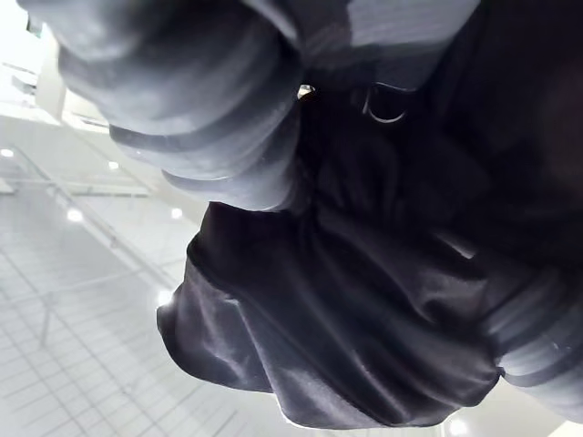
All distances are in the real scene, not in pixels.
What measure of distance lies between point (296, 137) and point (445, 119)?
3.04 inches

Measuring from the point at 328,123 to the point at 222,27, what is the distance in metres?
0.057

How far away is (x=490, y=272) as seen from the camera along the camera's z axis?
0.090m

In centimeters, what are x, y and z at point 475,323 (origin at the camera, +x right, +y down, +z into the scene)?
(7.6, 3.8, 10.8)

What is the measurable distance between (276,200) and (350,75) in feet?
0.136

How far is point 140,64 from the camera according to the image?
39 millimetres

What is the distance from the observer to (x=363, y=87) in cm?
8.6

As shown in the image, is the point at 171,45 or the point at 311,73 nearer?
the point at 171,45

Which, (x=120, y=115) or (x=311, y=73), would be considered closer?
(x=120, y=115)

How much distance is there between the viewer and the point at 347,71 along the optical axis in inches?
3.00

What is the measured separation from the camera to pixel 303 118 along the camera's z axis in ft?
0.301

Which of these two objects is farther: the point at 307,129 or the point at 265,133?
the point at 307,129

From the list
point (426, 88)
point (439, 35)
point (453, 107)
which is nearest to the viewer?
point (439, 35)

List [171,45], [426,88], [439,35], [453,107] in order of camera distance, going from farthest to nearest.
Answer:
[453,107] → [426,88] → [439,35] → [171,45]

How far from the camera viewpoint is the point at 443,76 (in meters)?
0.093

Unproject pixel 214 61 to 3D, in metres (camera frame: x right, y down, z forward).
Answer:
(-0.010, -0.025, 0.041)

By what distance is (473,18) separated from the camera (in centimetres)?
9.5

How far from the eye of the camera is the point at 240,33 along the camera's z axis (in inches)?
1.58

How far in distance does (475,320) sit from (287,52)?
0.117 m

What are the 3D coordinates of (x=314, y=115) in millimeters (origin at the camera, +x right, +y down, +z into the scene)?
(10, -38, 91)

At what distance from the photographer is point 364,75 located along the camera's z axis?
0.258 ft

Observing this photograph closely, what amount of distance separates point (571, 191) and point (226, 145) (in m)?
0.199

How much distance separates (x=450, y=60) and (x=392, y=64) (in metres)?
0.038
